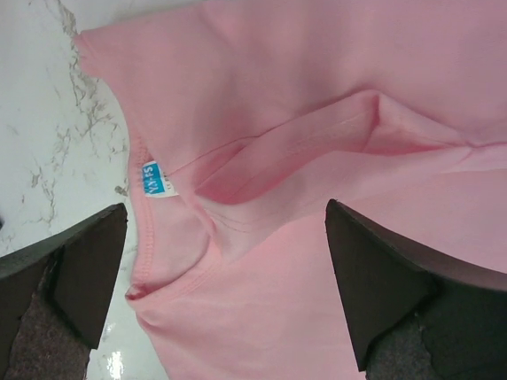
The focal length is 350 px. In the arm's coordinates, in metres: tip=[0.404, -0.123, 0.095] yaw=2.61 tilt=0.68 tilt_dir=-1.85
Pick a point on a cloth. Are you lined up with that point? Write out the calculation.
Cloth: at (354, 91)
Going straight down, the gripper lands at: (249, 172)
Gap right in the picture ≈ 0.060 m
Gap up in the picture ≈ 0.049 m
Picture right, in the arm's axes = (cos(yaw), sin(yaw)) = (cos(2.61), sin(2.61)) = (-0.862, 0.507)
Picture up, in the arm's axes = (-sin(yaw), cos(yaw)) = (-0.507, -0.862)
Move = gap right × picture right + gap up × picture up = 0.060 × (-0.862, 0.507) + 0.049 × (-0.507, -0.862) = (-0.077, -0.012) m
New position = tip + move = (0.404, -0.123) + (-0.077, -0.012) = (0.327, -0.135) m
Length of the move = √((-0.077)² + (-0.012)²) = 0.078 m
Lined up (within 0.02 m)? 0.078 ≥ 0.02, so no
